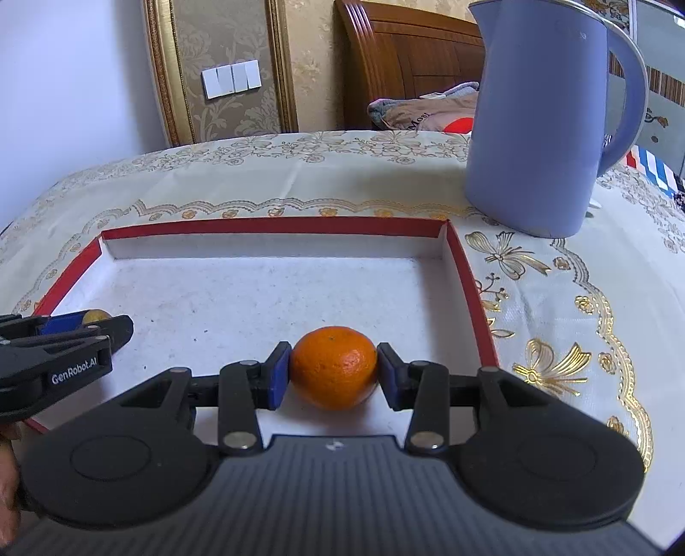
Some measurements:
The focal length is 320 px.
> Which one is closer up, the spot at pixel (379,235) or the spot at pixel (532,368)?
The spot at pixel (532,368)
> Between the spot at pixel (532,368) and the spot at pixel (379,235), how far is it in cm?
About 14.4 cm
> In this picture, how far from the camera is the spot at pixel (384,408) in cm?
About 15.6 cm
